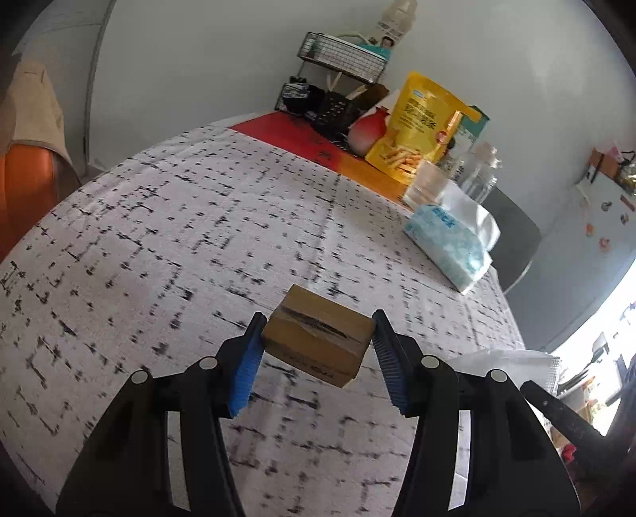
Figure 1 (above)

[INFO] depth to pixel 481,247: 30 cm.
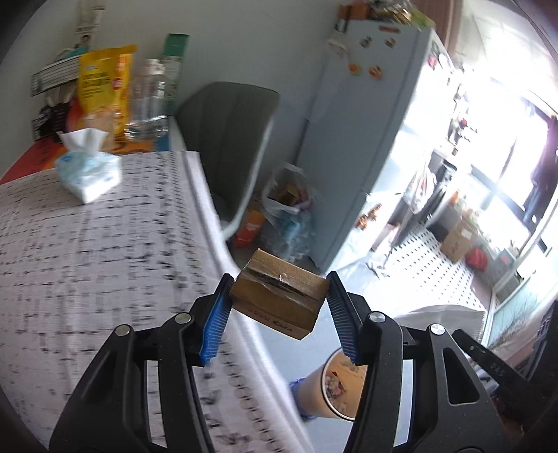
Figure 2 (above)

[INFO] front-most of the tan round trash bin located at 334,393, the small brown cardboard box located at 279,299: The small brown cardboard box.
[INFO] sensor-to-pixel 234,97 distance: 74 cm.
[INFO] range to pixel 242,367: 16 cm.
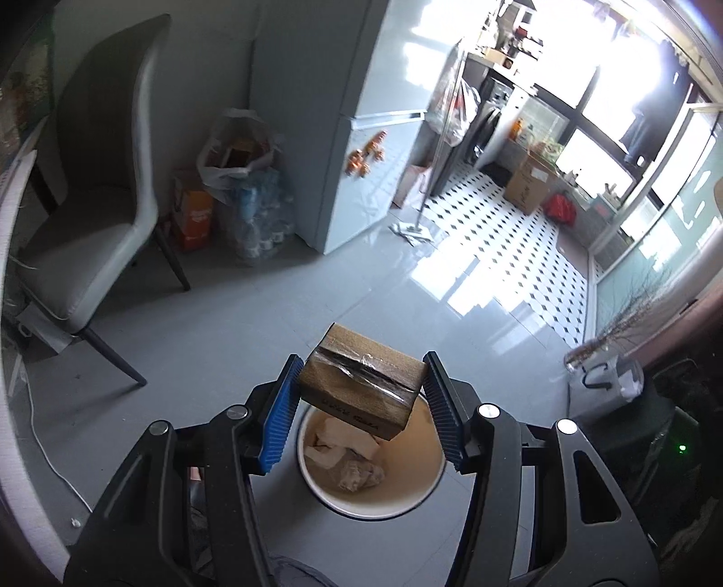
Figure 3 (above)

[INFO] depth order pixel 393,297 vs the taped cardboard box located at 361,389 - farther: Pixel 393,297.
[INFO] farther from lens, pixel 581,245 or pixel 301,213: Pixel 581,245.
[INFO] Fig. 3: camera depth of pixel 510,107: 150 cm.
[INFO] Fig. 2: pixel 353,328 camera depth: 7 cm.
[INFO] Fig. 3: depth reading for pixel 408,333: 101 cm.
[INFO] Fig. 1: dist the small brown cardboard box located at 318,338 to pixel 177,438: 10 cm.
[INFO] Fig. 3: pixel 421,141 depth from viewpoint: 118 cm.
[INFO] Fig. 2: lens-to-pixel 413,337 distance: 6 cm.
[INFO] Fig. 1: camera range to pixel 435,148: 53 cm.
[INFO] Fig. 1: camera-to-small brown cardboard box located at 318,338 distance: 10 cm.
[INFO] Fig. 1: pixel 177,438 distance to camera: 9 cm.
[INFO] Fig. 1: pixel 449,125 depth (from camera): 49 cm.
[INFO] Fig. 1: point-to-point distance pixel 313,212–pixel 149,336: 23 cm.
